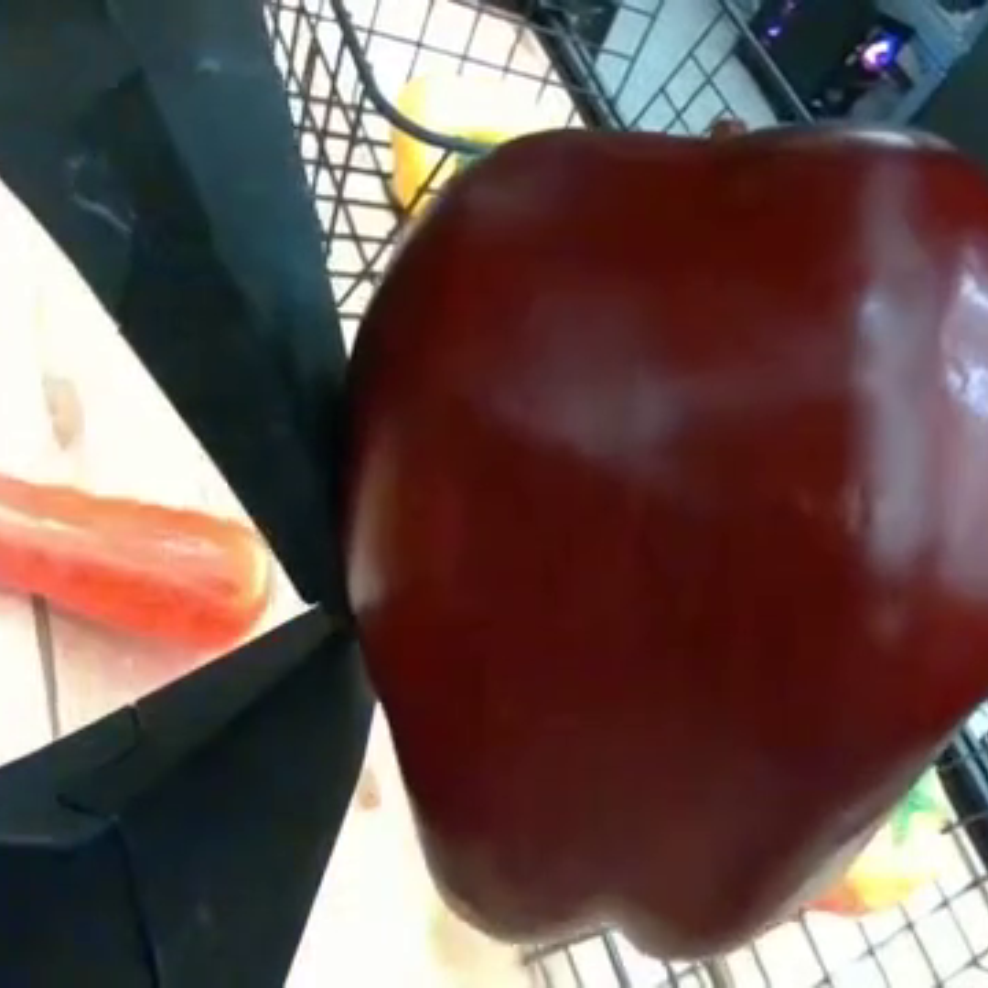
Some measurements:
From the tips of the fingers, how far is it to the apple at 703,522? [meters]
0.047
